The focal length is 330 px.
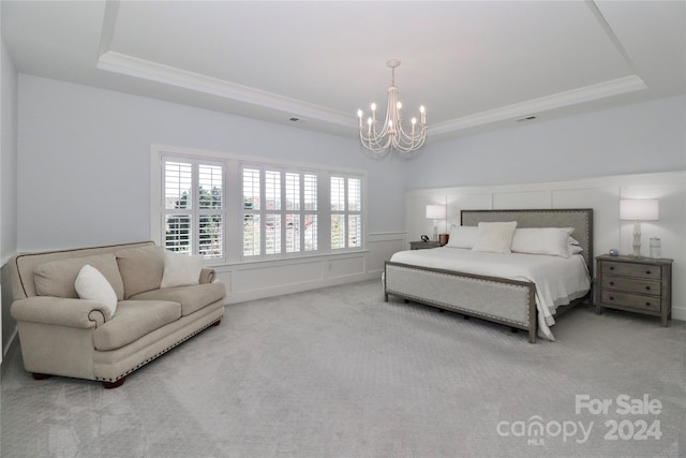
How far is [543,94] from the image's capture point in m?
4.19

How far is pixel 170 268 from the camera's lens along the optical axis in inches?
137

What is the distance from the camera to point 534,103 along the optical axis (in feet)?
14.5

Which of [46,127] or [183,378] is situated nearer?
[183,378]

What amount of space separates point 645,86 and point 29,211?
6.53 m

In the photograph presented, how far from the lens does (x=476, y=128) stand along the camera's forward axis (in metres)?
5.22

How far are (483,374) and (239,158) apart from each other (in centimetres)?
381

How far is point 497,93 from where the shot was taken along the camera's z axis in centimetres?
414

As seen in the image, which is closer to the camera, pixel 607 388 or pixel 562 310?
pixel 607 388

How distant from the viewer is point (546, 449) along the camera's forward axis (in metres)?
1.75

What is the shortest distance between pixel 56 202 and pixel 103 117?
3.33ft

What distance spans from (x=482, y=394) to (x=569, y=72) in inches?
132

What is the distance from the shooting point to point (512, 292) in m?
3.27

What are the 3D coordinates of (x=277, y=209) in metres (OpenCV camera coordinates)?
(-0.98, -0.29, 4.98)

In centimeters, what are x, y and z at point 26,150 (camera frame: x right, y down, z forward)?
(-309, -76, 325)

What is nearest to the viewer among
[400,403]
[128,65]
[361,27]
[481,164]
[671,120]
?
[400,403]

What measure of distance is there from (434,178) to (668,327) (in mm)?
3828

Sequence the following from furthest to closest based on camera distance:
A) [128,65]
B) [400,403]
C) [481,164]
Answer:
1. [481,164]
2. [128,65]
3. [400,403]

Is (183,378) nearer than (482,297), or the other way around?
(183,378)

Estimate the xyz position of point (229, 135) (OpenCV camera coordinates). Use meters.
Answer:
(-1.52, -1.26, 4.50)

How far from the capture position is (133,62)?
327 centimetres

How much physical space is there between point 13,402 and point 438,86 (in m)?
4.62

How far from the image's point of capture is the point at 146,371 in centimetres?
259
